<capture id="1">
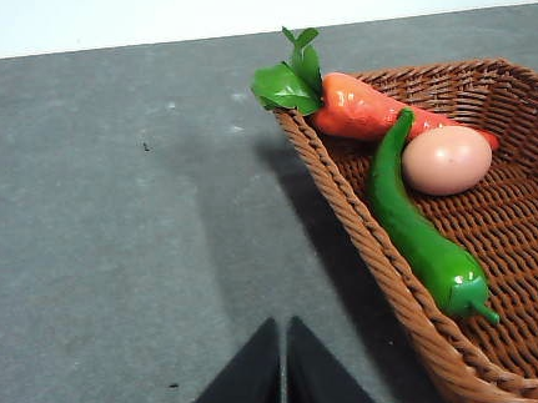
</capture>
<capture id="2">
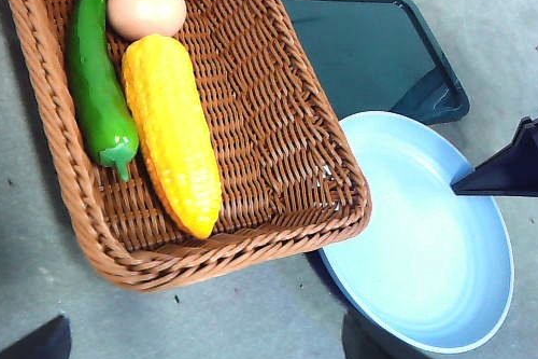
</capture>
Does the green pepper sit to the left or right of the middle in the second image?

left

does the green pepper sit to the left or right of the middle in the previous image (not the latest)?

right

